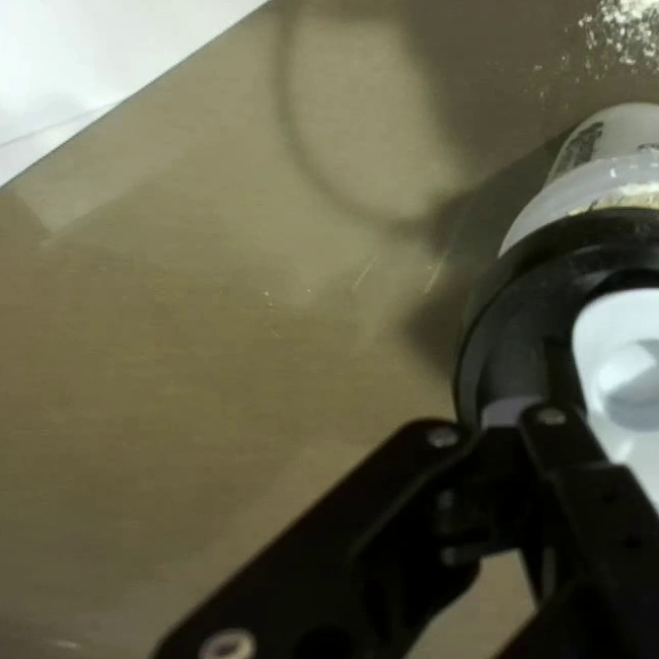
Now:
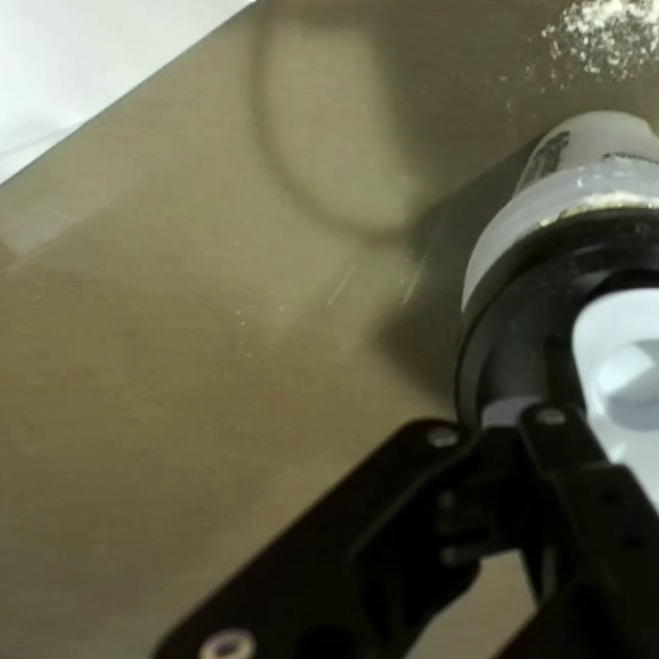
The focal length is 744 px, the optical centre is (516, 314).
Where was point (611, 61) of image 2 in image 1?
[647, 53]
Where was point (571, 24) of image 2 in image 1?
[608, 15]
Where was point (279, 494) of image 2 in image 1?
[299, 475]
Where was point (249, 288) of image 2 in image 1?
[277, 270]
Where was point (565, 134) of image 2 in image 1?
[598, 125]
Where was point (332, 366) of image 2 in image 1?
[355, 350]
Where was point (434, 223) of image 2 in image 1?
[462, 211]
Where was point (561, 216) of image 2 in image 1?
[591, 207]
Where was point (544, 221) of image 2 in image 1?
[574, 211]
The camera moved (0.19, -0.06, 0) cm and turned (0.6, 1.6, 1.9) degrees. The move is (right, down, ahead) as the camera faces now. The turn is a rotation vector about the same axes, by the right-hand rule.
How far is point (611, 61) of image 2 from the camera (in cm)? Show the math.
Same point in image 1: (647, 53)
Lens distortion: small
With the camera's turn undone = (647, 53) rotated by (-0.6, -1.6, -1.9) degrees = (617, 59)
Shift in x = 617 - 611 = 6 px, too small to triangulate
Estimated depth ≈ 30.8 cm
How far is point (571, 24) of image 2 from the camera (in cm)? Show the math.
Same point in image 1: (608, 15)
Lens distortion: small
With the camera's turn undone = (608, 15) rotated by (-0.6, -1.6, -1.9) degrees = (577, 22)
Shift in x = 577 - 571 = 6 px, too small to triangulate
Estimated depth ≈ 30.2 cm
